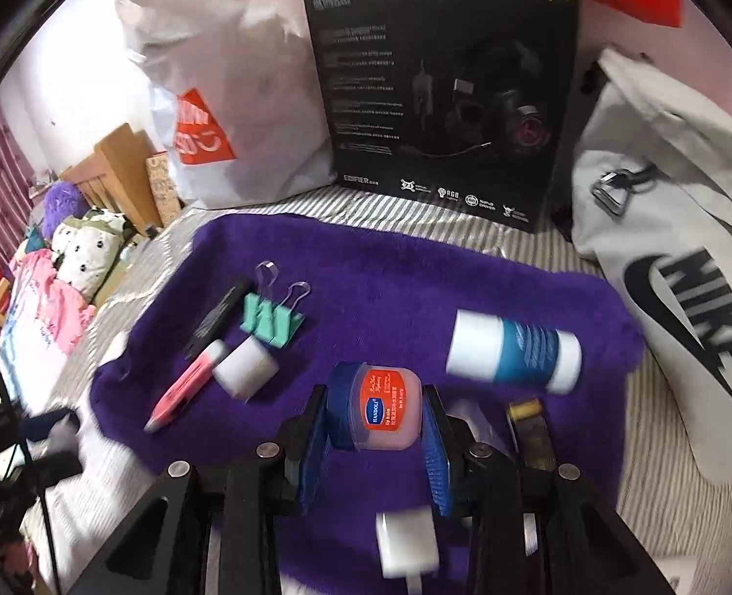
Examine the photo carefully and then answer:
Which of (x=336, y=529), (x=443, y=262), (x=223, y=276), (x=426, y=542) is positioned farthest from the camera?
(x=223, y=276)

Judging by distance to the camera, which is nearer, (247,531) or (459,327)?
(247,531)

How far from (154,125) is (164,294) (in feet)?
0.788

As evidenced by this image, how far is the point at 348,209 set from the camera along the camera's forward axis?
0.972 ft

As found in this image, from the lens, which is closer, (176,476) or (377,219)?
(176,476)

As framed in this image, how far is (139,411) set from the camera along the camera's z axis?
0.169 meters

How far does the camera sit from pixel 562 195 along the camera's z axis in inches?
9.08

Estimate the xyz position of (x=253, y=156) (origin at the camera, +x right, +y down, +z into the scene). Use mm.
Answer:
(-108, -137, 252)

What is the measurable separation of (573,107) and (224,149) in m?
0.292

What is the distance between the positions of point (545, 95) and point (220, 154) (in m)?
0.277

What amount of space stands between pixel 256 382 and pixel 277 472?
0.351ft

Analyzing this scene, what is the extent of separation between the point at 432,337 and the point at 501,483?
132mm

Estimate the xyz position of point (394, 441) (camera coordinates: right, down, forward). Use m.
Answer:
(0.011, 0.053, 0.102)

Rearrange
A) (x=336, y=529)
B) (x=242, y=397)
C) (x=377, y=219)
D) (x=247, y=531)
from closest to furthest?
(x=247, y=531) < (x=336, y=529) < (x=242, y=397) < (x=377, y=219)

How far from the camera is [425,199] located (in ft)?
0.926

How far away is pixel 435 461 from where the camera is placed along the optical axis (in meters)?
0.079

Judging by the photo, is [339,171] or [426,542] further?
[339,171]

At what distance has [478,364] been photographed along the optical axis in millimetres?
150

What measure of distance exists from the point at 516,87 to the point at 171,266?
36.9 centimetres

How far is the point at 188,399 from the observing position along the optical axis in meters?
0.177

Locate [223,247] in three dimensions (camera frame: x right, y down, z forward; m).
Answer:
(-0.129, -0.047, 0.248)

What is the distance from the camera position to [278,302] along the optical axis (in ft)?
0.731

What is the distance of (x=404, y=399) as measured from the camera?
0.347 feet
